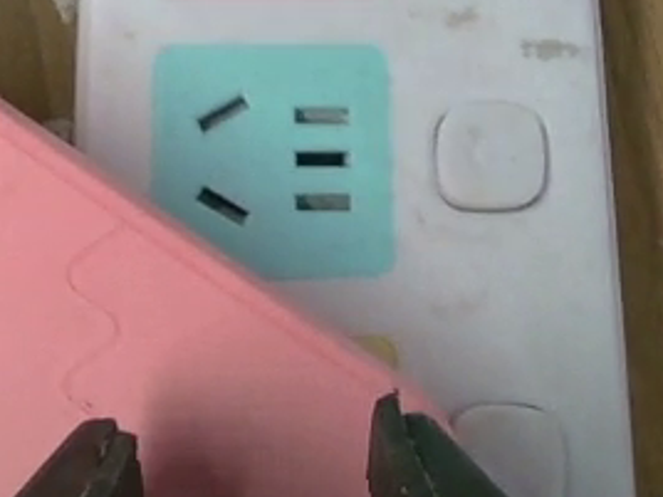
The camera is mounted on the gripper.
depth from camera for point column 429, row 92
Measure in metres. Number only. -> 0.140
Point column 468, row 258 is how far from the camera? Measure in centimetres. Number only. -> 13.8
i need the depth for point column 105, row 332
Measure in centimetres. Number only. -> 10.4
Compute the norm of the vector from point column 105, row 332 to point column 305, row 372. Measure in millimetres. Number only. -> 22
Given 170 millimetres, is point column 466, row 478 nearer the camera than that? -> Yes
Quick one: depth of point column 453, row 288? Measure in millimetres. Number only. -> 138
